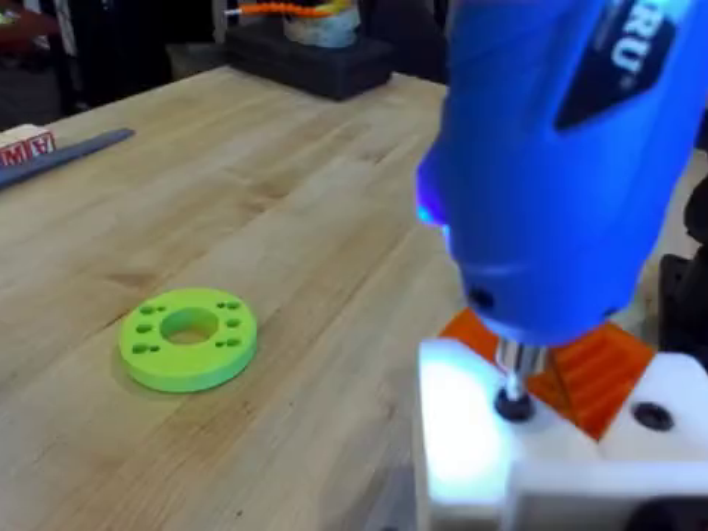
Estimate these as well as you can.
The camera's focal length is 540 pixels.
1. How much more depth does point (195, 176) have than point (691, 339) (millimetres)? Digits only.
181
2. How far does the camera sit from point (515, 233) (millimetres)? Digits only.
91
3. What depth would a depth sensor at the camera report for point (385, 462) (millimetres)? Digits only.
322
